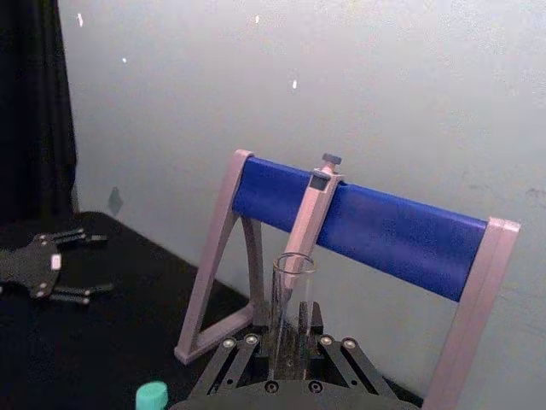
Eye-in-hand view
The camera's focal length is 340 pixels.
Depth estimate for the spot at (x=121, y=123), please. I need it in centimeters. Maybe 75.9 cm.
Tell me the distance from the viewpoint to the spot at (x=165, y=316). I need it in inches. Somewhere near 20.5 in.
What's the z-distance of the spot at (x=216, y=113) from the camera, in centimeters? 57.9 cm.
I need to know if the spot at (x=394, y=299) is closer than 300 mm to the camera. No.
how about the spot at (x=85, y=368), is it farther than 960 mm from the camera No.
